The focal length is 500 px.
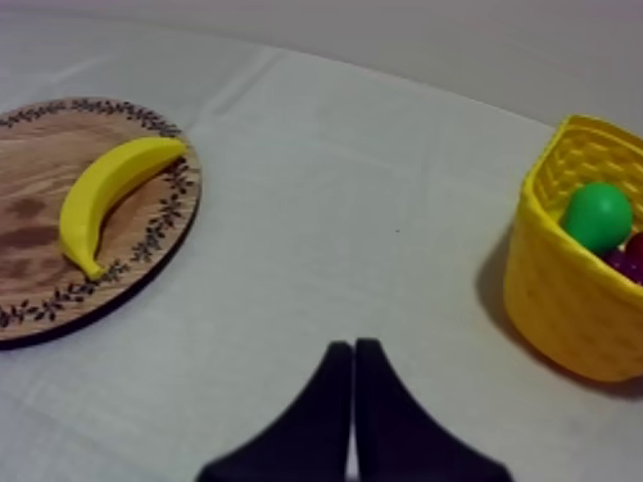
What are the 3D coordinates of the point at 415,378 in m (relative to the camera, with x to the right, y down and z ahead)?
(0.059, 0.088, 0.307)

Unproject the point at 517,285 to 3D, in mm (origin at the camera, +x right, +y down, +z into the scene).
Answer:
(133, 30, 321)

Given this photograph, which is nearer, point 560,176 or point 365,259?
point 365,259

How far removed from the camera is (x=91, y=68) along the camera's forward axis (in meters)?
0.54

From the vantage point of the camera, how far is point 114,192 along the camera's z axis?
366mm

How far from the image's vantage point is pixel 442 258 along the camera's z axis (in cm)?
38.8

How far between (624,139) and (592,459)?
0.941 ft

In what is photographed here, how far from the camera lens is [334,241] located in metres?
0.39

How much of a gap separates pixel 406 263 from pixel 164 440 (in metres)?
0.22

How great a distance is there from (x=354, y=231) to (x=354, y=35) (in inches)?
12.93

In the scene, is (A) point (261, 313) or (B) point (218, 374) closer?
(B) point (218, 374)

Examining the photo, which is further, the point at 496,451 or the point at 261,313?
the point at 261,313

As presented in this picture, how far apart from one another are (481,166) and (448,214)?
0.10 m

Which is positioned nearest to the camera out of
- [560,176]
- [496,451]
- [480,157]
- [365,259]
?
[496,451]

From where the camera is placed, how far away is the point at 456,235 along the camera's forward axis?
410 mm

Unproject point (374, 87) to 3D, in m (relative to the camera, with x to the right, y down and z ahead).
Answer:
(0.061, -0.185, 0.579)

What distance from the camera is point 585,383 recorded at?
315 mm

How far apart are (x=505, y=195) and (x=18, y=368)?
1.439 feet

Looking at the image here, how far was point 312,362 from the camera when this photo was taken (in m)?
0.31

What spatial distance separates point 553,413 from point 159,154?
0.36 meters

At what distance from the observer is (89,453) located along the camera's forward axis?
243 millimetres

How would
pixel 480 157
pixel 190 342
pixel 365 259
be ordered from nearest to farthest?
pixel 190 342 → pixel 365 259 → pixel 480 157

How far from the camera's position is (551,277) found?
28.3cm
